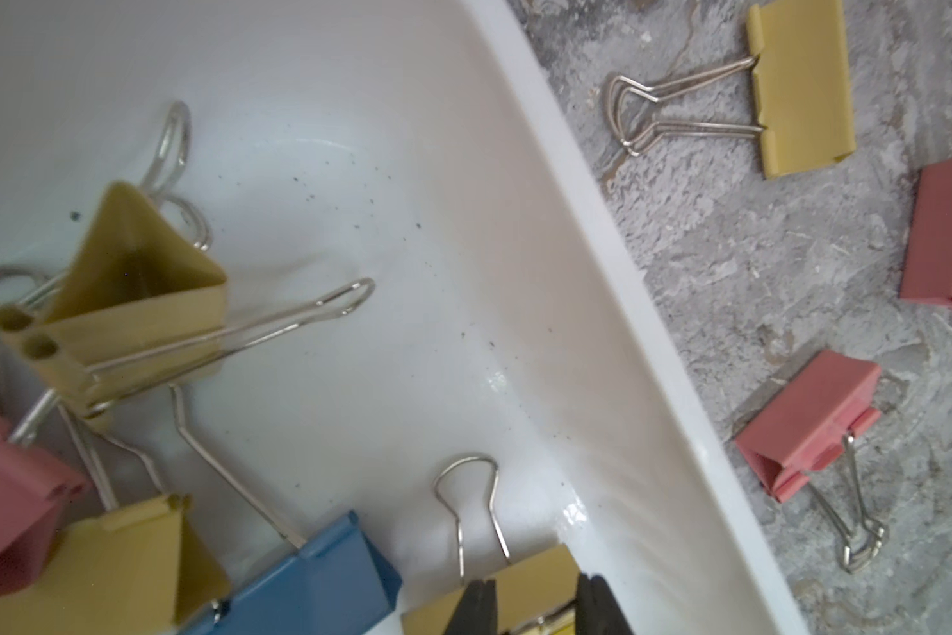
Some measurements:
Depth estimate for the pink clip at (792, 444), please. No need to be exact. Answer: 14 cm.
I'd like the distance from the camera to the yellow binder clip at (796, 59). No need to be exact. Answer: 13 cm.
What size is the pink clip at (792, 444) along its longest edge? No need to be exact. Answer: 5 cm.
